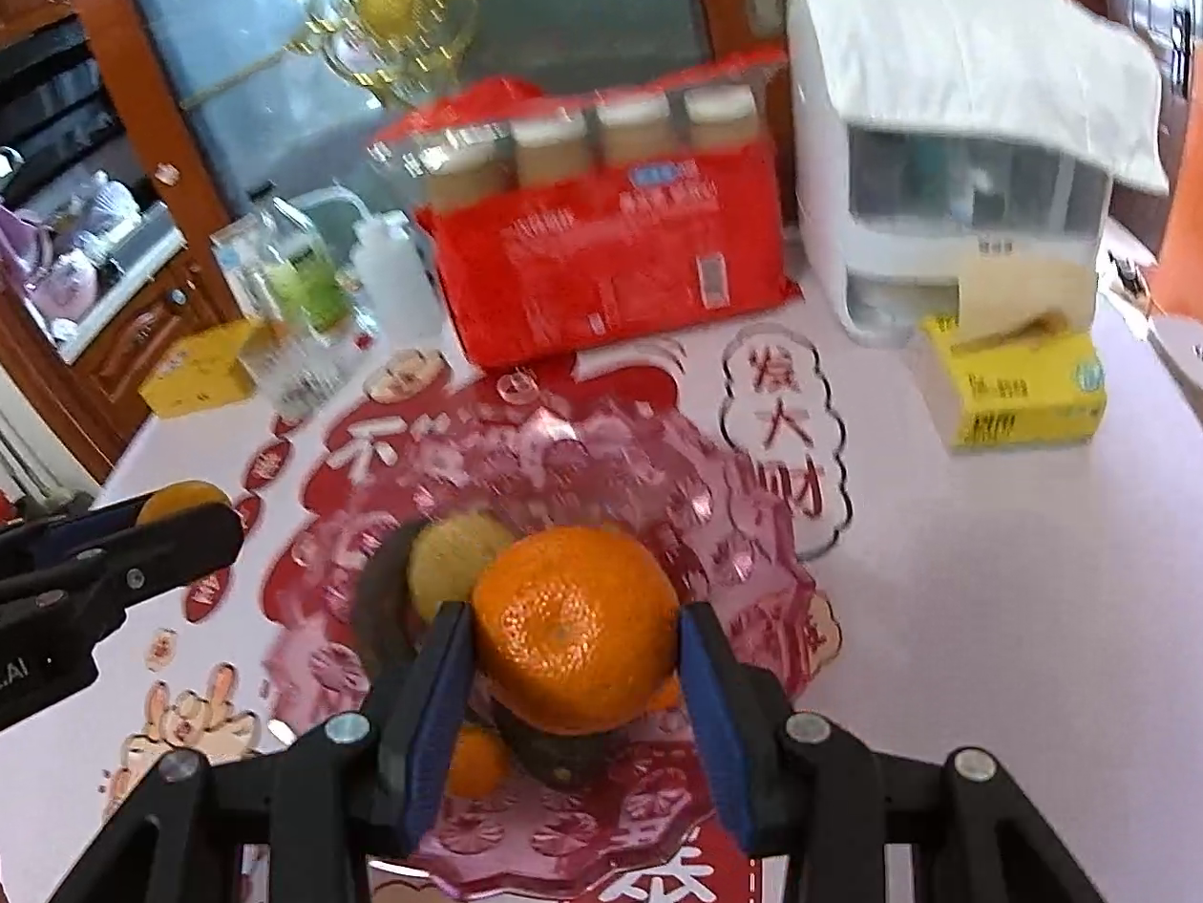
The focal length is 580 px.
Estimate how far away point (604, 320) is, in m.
0.460
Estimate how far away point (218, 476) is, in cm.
49.9
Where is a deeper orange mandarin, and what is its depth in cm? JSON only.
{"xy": [574, 629], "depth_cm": 10.6}
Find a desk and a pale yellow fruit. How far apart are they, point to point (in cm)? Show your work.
Desk: pixel (1051, 571), depth ≈ 26.3 cm
Pale yellow fruit: pixel (454, 557), depth ≈ 28.3 cm
Offset in the image plane ≈ 35.1 cm
Depth offset = 28.3 - 26.3 = 2.0 cm
Distance = √(offset in the image plane² + depth offset²) = √(35.1² + 2.0²) = 35.2 cm
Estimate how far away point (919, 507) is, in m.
0.319
